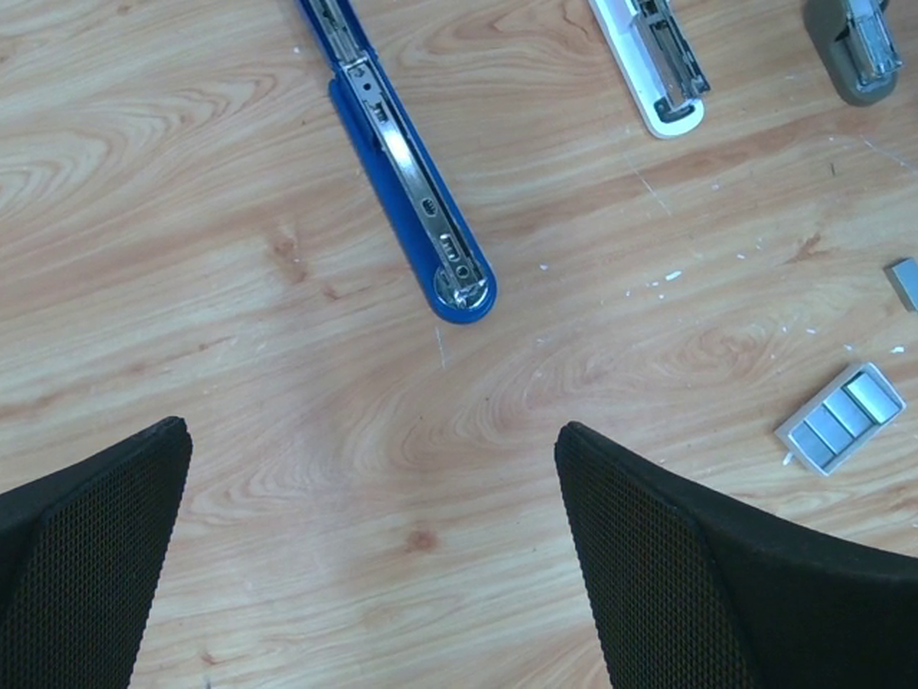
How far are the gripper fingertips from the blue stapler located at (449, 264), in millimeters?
178 mm

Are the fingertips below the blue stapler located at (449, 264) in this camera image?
yes

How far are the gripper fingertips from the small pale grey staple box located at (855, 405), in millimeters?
305 mm

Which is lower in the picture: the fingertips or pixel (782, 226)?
the fingertips

